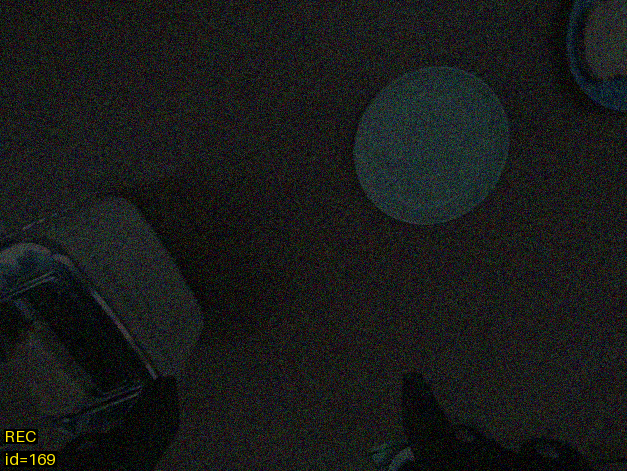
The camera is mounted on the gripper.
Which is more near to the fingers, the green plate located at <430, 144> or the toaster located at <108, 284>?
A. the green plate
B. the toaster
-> B
